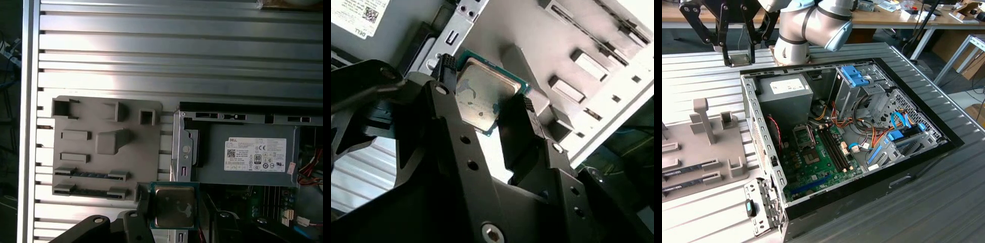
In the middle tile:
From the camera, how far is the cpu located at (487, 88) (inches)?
I'd estimate 5.7 in.

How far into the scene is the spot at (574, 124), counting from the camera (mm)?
Looks like 495 mm.

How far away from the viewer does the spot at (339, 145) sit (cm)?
9.3 cm.

